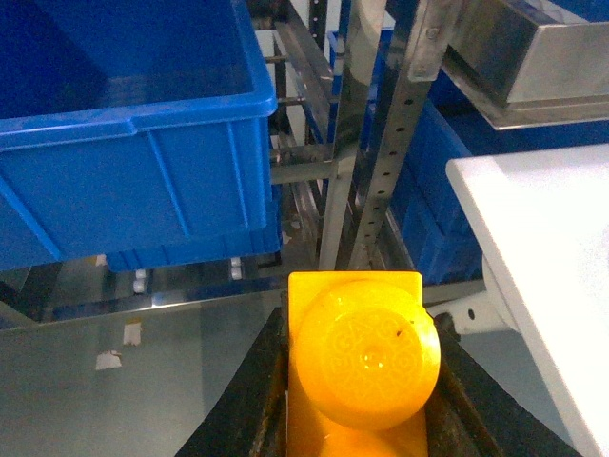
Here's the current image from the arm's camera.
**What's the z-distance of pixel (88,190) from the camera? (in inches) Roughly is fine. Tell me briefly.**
13 inches.

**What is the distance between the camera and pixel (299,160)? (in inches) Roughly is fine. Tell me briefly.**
It's roughly 22 inches from the lens.

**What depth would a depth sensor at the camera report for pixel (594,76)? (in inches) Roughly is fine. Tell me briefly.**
About 14 inches from the camera.

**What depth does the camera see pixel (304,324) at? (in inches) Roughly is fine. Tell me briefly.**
3 inches or so.

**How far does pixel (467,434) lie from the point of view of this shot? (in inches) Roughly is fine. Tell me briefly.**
Pixel (467,434) sits about 3 inches away.

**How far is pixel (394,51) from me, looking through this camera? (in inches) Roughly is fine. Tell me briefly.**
Somewhere near 18 inches.

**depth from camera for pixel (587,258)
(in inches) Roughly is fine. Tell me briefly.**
The depth is 16 inches.

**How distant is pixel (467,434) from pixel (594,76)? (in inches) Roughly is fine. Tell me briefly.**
Close to 16 inches.

